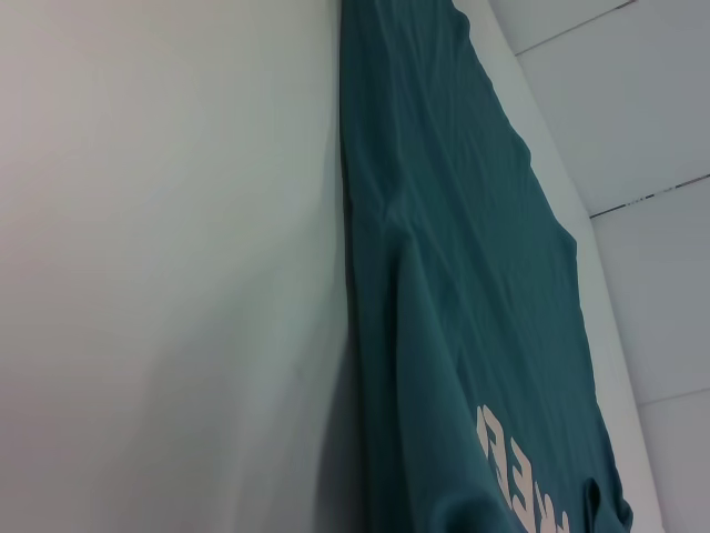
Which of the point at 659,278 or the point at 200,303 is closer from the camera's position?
the point at 200,303

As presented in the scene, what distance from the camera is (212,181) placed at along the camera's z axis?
0.22m

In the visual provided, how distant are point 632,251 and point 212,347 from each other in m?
1.12

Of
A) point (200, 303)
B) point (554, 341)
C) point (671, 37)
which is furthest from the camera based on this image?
point (671, 37)

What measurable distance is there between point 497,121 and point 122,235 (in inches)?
23.10

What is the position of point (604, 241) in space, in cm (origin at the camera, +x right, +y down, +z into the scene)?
(46.0, -5.4, 122.2)

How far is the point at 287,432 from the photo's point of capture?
0.22 metres

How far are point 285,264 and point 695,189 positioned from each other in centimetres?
112.4

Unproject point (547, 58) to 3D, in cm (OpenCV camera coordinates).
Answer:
(30.1, -32.2, 102.9)

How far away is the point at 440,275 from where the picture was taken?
0.35m

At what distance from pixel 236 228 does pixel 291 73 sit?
10.6cm

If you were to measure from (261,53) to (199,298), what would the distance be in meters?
0.13

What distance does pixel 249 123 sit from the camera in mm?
254

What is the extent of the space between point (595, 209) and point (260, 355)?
1143mm

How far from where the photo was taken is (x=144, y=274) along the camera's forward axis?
180 mm

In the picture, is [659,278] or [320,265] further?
[659,278]

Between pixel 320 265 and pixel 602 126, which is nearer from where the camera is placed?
pixel 320 265

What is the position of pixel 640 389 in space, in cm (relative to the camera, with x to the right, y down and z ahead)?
(44.5, 17.9, 103.8)

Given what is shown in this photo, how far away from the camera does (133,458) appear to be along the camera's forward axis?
159mm

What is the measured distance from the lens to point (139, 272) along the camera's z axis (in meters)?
0.18

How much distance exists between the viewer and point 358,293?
0.28 metres

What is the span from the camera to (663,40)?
99.9 centimetres

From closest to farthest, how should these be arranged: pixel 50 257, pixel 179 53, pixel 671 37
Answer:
pixel 50 257 → pixel 179 53 → pixel 671 37
